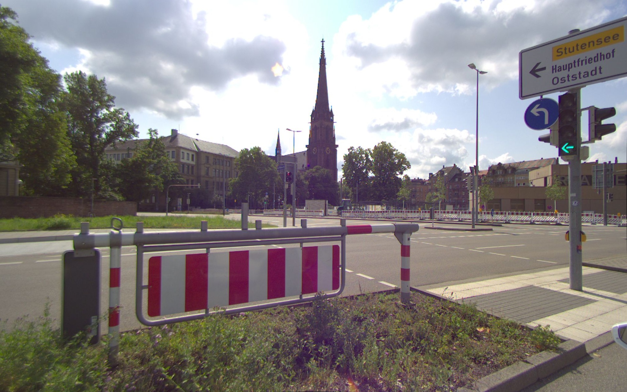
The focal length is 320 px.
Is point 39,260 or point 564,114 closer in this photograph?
point 564,114

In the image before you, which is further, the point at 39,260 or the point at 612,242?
the point at 612,242

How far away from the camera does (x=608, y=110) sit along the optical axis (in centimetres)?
555

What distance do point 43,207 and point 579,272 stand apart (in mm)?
44333

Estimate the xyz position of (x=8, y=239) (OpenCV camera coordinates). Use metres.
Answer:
(-10.28, 1.34, 10.77)

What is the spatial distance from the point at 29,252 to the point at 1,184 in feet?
152

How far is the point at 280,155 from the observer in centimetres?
2459

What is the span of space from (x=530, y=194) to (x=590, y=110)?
47777 millimetres

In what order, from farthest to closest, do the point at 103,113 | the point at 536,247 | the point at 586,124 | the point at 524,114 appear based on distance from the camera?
the point at 103,113
the point at 536,247
the point at 524,114
the point at 586,124

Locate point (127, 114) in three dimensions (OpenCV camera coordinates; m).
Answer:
(-31.72, -13.55, 54.23)

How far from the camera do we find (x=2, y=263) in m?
6.98

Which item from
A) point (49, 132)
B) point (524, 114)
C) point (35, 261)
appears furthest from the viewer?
point (49, 132)

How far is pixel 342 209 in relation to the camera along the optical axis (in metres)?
47.0

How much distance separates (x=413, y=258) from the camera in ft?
28.0

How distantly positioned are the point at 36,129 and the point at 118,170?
21.6 m

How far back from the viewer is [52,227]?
13.6 meters

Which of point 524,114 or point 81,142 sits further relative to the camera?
point 81,142

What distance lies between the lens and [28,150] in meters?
29.8

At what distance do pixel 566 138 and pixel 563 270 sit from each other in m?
3.11

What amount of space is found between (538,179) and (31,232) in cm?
5760

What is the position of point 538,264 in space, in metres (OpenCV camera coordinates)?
(5.62, 1.60, 8.12)

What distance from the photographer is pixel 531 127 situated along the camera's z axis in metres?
6.34

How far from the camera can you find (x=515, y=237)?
1415 cm
